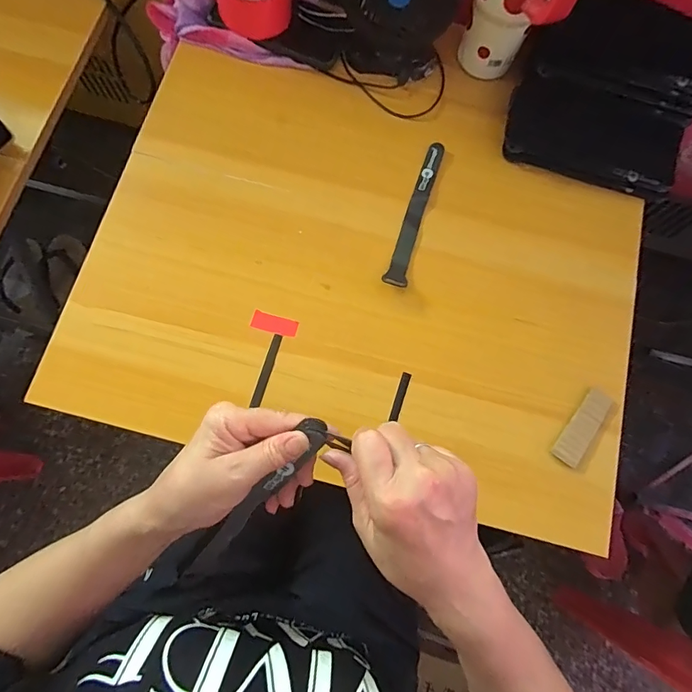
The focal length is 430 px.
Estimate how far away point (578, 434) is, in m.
0.43
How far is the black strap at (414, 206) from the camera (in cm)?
48.6
